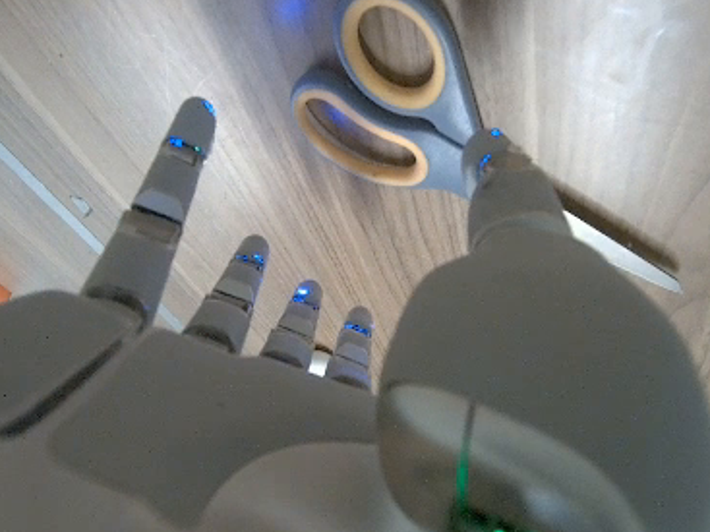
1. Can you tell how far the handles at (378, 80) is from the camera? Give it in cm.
The z-distance from the camera to the handles at (378, 80) is 17.3 centimeters.
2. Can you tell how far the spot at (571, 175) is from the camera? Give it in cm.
The z-distance from the camera to the spot at (571, 175) is 18.5 centimeters.
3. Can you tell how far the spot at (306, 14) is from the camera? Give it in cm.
The z-distance from the camera to the spot at (306, 14) is 17.0 centimeters.
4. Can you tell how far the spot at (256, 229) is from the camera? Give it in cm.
The z-distance from the camera to the spot at (256, 229) is 29.0 centimeters.
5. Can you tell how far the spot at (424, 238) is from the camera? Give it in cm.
The z-distance from the camera to the spot at (424, 238) is 24.6 centimeters.
